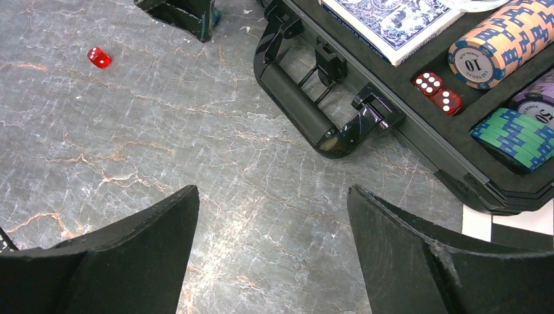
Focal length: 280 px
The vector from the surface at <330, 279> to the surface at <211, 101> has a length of twenty centimetres.
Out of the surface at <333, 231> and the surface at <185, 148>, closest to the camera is the surface at <333, 231>.
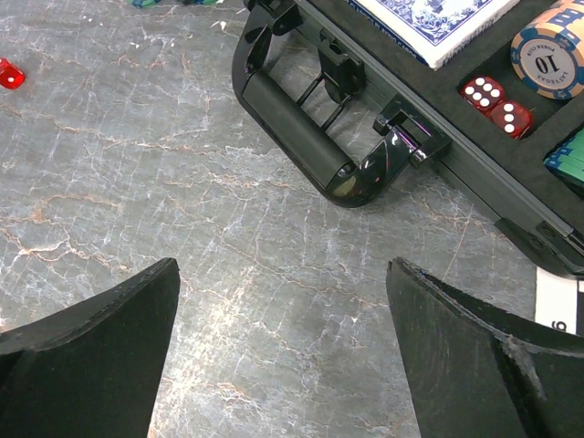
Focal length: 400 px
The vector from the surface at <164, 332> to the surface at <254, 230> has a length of twelve centimetres.
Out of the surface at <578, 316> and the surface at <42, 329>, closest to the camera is the surface at <42, 329>.
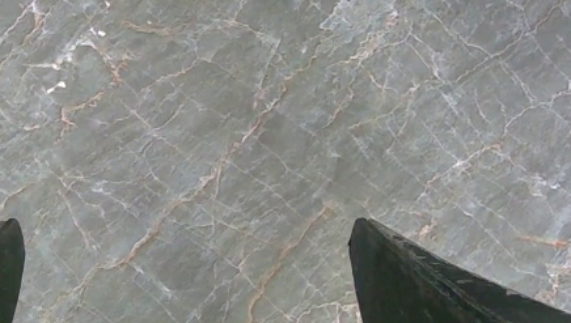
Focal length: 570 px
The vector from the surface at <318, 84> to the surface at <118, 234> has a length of twelve centimetres.
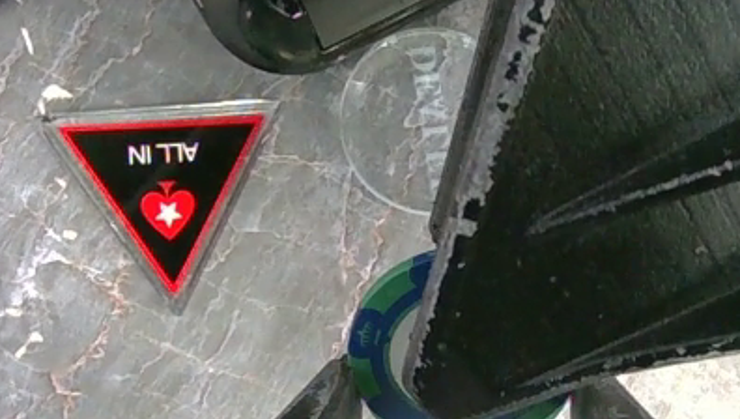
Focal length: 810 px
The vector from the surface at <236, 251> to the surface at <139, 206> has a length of three centimetres.
